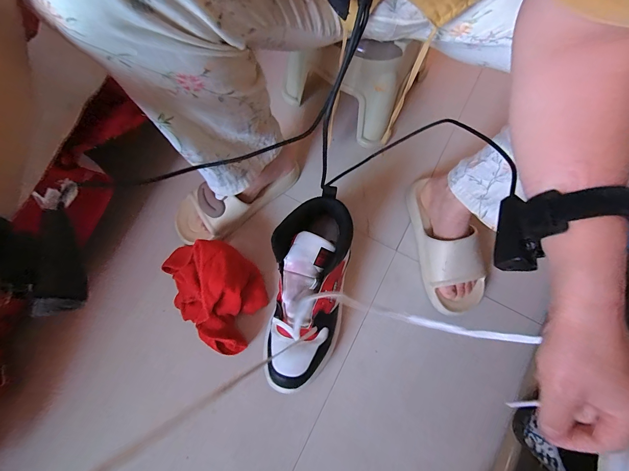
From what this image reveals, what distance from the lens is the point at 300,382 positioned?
0.48 m

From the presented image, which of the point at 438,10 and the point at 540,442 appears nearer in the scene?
the point at 438,10

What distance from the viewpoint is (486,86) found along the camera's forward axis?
0.68m

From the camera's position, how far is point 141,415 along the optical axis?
489 millimetres

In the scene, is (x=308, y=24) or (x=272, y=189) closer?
(x=308, y=24)

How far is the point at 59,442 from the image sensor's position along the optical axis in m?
0.43

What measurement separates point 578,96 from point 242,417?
1.882ft

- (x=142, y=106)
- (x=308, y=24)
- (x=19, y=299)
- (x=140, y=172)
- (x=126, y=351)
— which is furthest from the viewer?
(x=140, y=172)

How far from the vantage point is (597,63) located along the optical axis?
22.2cm

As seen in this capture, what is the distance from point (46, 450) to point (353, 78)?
701 mm

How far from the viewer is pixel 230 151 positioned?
42.9 centimetres

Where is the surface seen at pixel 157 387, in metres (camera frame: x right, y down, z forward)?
(-0.256, 0.248, 0.514)

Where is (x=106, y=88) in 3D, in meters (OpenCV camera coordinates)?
(-0.286, -0.203, 0.434)

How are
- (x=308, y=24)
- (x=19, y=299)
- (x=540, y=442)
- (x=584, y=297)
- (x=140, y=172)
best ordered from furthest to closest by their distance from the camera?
(x=140, y=172) > (x=540, y=442) > (x=308, y=24) > (x=584, y=297) > (x=19, y=299)

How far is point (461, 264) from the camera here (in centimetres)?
52.4

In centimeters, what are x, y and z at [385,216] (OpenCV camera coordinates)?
(13.7, -3.6, 61.2)

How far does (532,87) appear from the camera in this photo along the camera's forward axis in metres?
0.25

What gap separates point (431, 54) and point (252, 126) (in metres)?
0.39

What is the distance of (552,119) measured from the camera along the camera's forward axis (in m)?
0.24

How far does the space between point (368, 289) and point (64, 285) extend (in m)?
0.45

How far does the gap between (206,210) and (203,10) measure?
1.158 feet

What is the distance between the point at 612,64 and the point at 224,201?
1.562ft

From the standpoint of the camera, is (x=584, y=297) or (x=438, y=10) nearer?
(x=584, y=297)
